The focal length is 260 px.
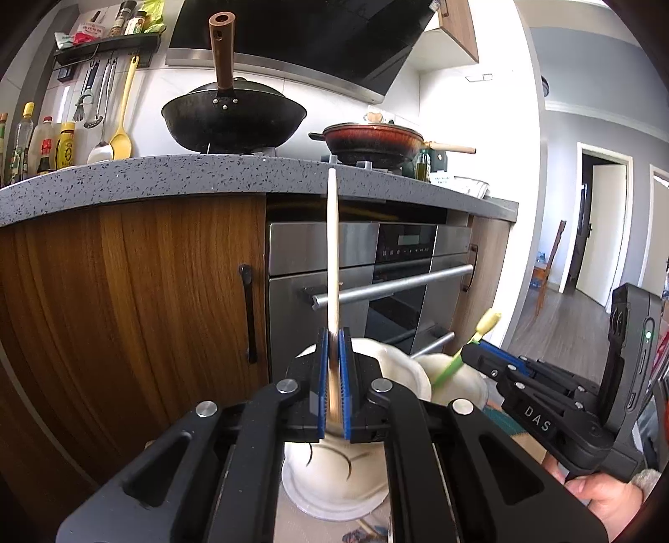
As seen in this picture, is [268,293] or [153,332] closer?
[153,332]

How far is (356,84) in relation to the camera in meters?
0.837

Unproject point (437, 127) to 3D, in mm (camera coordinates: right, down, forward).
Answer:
(553, -759, 1093)

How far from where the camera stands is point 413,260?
53.4 centimetres

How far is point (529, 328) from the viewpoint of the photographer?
1.547 meters

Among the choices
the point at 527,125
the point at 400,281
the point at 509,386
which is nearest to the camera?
the point at 509,386

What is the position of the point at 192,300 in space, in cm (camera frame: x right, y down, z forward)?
(-17.7, 3.4, 29.5)

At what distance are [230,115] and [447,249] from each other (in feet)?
1.917

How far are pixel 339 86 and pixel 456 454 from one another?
110.9 cm

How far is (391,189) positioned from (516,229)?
844 mm

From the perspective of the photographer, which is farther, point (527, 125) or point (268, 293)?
point (527, 125)

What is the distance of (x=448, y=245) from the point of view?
0.604 meters

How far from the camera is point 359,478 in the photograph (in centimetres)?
11.2

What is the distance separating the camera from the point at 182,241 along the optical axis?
10.52 inches

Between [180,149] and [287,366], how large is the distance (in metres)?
0.722

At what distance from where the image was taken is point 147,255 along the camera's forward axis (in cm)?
24.5

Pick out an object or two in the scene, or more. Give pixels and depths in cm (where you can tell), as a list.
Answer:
- black wok [233, 116]: 40.3 cm
- grey counter [167, 175]: 21.2 cm
- red pan [371, 140]: 63.9 cm
- long wooden stick [333, 251]
- cream ceramic holder [334, 472]: 11.3 cm

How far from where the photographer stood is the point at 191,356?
1.022 feet
